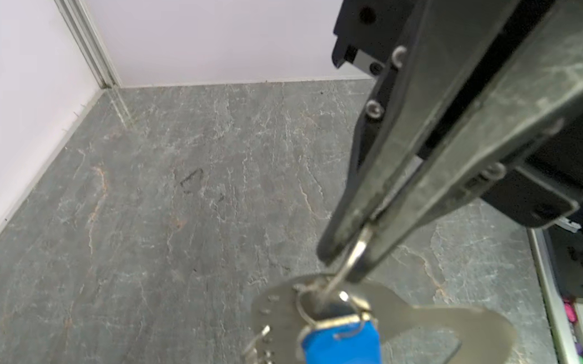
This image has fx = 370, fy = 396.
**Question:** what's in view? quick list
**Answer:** gripper, key ring with metal pieces, grey surface, white panels

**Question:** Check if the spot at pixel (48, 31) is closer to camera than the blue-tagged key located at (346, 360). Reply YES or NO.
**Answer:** NO

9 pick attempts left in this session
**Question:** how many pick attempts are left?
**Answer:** 9 pick attempts

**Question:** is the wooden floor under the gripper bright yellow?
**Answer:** No, the surface under the gripper is grey with a veined, stone-like pattern.

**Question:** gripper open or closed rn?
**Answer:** closed, pinching a metal ring

